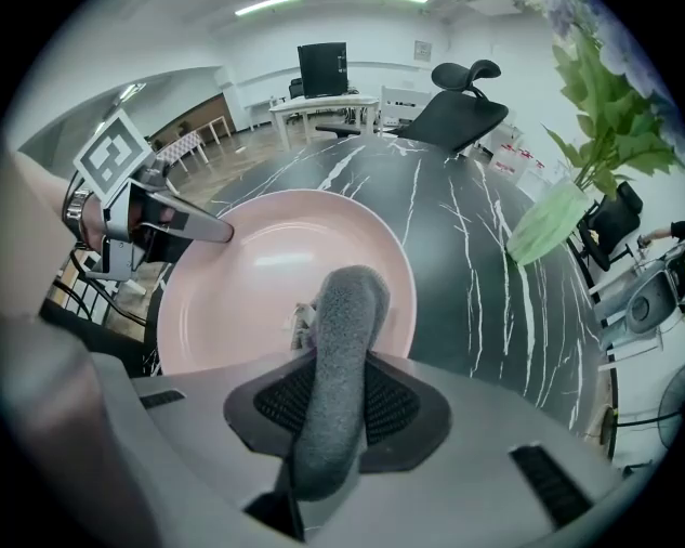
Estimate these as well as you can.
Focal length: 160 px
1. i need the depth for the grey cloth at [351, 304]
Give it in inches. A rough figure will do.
4
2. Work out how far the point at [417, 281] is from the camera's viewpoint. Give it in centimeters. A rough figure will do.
16
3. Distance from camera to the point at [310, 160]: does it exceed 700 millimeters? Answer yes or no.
no
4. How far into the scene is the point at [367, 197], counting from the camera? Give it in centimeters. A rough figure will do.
23
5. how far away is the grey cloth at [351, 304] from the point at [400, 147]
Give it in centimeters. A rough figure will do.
43
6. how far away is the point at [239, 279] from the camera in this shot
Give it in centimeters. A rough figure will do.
17
